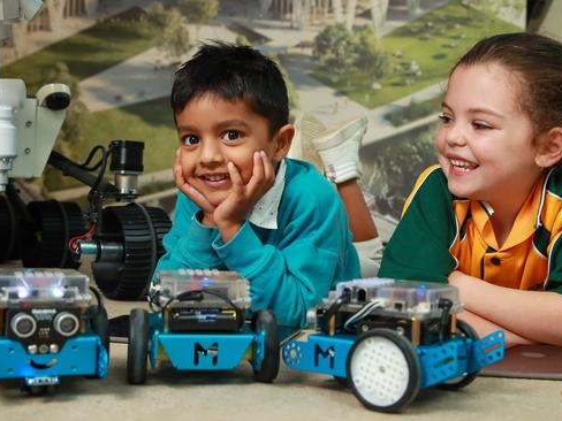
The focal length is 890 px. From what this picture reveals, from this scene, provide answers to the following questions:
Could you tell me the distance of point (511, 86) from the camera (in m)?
1.32

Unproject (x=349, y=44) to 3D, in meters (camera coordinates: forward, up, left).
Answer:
(3.75, 0.70, -0.29)

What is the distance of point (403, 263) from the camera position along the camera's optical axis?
136 centimetres

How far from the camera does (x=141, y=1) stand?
12.4 feet

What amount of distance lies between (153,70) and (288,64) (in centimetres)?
57

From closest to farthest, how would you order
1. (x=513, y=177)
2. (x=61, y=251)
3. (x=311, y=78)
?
1. (x=513, y=177)
2. (x=61, y=251)
3. (x=311, y=78)

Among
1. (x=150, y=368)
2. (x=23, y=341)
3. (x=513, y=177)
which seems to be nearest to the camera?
(x=23, y=341)

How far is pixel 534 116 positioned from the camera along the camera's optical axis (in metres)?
1.33

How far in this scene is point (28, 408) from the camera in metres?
0.93

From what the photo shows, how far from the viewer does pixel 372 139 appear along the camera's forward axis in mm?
3729

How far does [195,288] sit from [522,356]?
1.64ft

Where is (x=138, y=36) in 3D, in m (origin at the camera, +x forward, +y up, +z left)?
(3.77, 0.74, 0.60)

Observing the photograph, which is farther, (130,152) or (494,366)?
(130,152)

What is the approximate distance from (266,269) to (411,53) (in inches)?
104

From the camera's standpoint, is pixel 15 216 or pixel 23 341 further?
pixel 15 216

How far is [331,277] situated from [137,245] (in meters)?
0.56

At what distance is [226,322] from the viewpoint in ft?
3.38

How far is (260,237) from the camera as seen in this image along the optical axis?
1407 millimetres

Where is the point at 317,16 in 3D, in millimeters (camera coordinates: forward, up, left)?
(3767, 825, -154)

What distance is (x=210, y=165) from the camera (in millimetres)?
1298

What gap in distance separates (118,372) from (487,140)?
24.8 inches

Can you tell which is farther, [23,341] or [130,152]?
[130,152]

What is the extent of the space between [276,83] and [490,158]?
0.35 metres
